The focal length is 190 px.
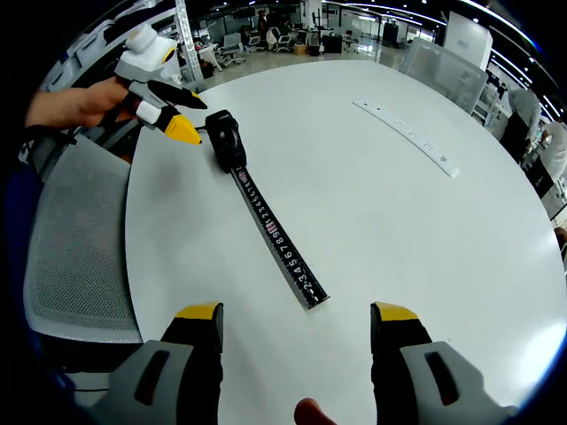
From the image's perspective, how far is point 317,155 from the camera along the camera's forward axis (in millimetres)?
292

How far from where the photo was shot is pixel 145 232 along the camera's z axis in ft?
0.791

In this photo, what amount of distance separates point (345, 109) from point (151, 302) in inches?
20.40

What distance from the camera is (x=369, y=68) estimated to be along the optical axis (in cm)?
58.8

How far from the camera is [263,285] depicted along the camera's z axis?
0.197 meters

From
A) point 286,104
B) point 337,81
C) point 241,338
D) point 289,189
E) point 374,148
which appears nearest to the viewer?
point 241,338

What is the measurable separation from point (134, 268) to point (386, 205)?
39.1 cm

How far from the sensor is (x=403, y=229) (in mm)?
218

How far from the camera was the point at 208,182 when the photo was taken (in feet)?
0.916

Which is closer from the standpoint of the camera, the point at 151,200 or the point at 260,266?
the point at 260,266

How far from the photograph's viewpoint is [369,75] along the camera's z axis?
0.525 meters

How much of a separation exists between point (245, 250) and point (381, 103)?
489mm

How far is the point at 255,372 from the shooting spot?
147 mm

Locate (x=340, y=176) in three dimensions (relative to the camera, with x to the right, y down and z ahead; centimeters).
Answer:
(7.3, -6.0, 26.7)

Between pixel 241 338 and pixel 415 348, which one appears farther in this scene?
pixel 241 338

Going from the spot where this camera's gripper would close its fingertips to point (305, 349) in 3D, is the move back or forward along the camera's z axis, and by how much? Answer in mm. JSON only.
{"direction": "forward", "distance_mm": 35}

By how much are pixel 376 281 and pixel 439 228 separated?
0.136 metres

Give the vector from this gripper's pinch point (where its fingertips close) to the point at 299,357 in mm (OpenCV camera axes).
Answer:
(5, 84, 30)

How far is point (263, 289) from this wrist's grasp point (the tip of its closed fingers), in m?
0.080

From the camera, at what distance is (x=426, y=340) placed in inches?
2.11

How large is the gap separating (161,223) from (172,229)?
30mm

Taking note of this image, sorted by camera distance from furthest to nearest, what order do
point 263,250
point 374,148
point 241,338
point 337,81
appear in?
point 337,81 → point 374,148 → point 263,250 → point 241,338

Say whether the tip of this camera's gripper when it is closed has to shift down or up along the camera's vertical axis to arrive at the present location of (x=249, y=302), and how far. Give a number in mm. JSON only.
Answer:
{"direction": "down", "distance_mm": 32}

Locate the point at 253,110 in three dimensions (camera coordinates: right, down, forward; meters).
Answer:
(-0.088, -0.254, 0.390)

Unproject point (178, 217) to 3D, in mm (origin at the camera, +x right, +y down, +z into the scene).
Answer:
(-171, 0, 250)

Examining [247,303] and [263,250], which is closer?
[247,303]

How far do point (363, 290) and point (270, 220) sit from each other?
0.448ft
